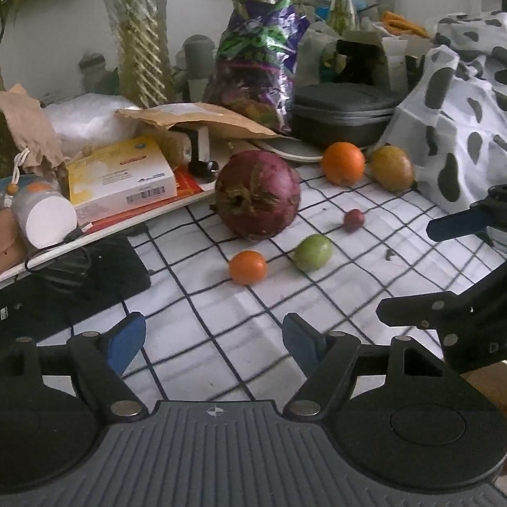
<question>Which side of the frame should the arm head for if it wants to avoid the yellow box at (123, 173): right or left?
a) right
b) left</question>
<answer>a)</answer>
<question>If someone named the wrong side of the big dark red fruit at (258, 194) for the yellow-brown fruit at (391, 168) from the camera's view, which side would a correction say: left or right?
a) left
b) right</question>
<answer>b)</answer>
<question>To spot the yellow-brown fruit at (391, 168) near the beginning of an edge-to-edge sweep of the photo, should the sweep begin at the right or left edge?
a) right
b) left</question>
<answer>a)</answer>
